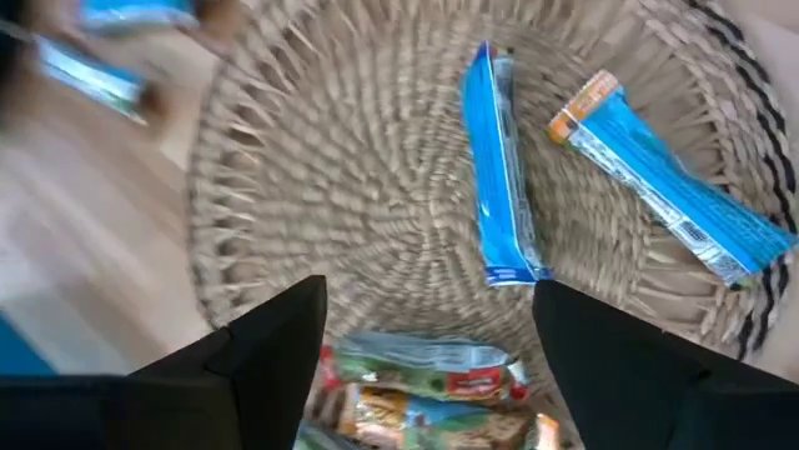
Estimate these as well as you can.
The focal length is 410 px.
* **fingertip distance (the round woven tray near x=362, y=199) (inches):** 6.5
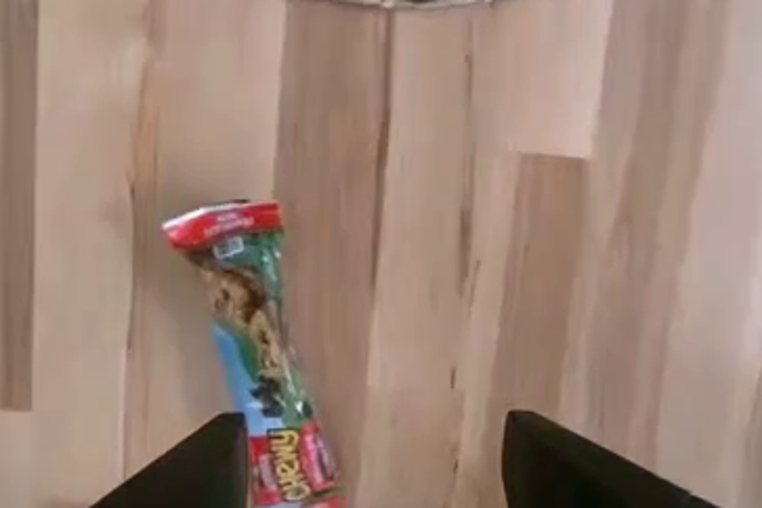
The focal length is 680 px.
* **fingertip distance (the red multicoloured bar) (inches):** 5.7
